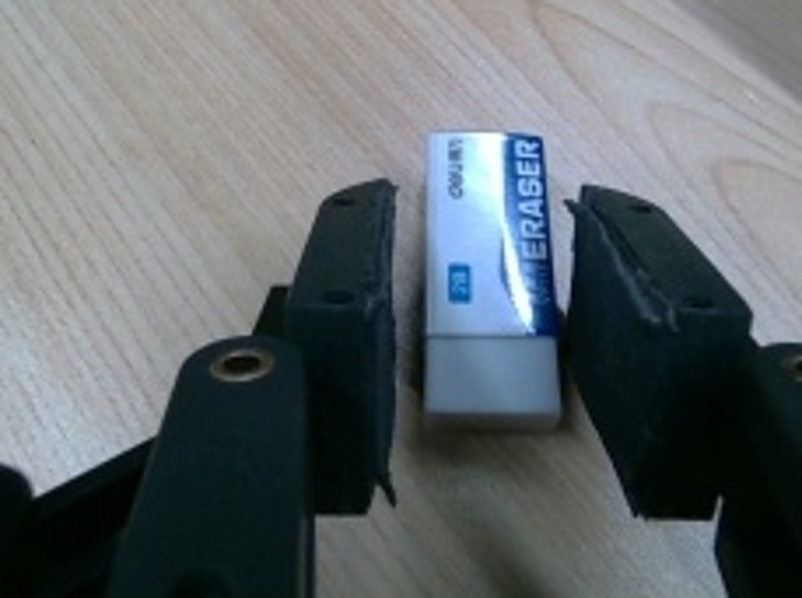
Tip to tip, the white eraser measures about 38 millimetres.
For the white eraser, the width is 15 millimetres.
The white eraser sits 92 millimetres from the camera.
